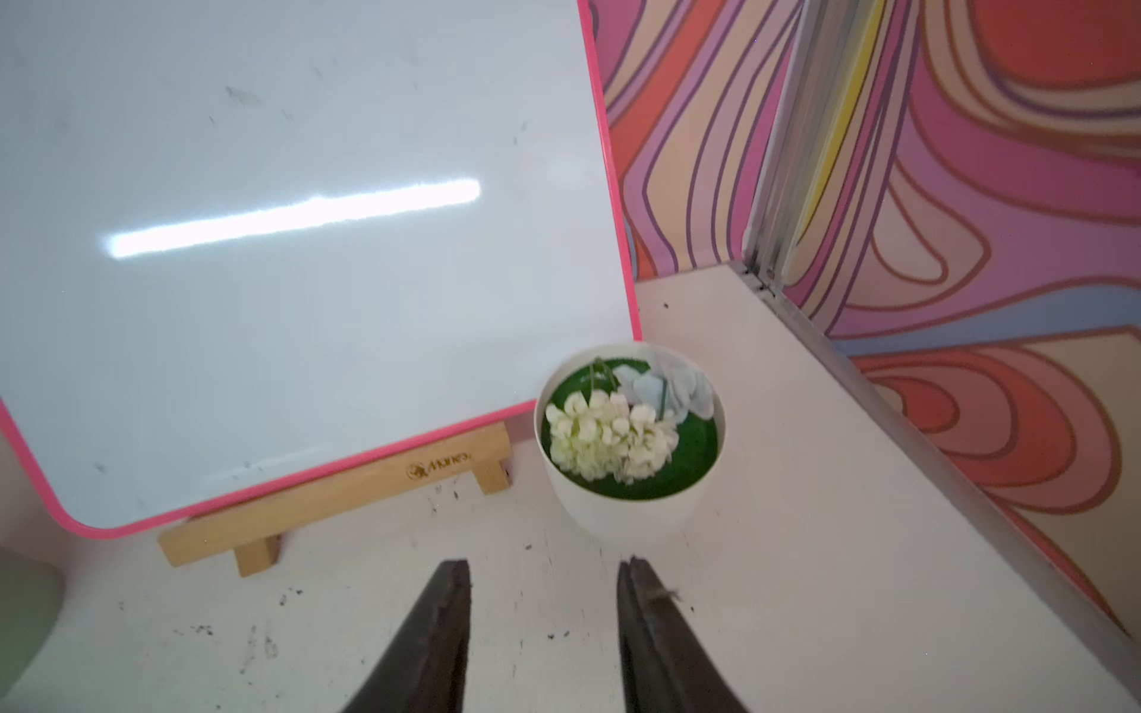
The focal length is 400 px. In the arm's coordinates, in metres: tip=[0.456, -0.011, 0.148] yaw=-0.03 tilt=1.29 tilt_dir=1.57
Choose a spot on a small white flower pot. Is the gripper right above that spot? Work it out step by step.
Small white flower pot: pixel (619, 507)
Spot straight below the gripper: (579, 704)
Offset right in the image ~ 0.023 m
Offset up in the image ~ 0.057 m
Image right, in the arm's axes = (cos(yaw), sin(yaw)) = (cos(-0.03), sin(-0.03)) = (1.000, -0.030)
Image up, in the arm's axes = (-sin(yaw), cos(yaw)) = (0.030, 1.000)
Move = offset right * image right + offset up * image up = 0.023 * (1.000, -0.030) + 0.057 * (0.030, 1.000) = (0.025, 0.056) m
Target = tip + move = (0.456, -0.011) + (0.025, 0.056) = (0.481, 0.045) m
Length of the move = sqrt(0.025**2 + 0.056**2) = 0.061 m
Lined up (within 0.02 m)? 0.061 >= 0.02, so no
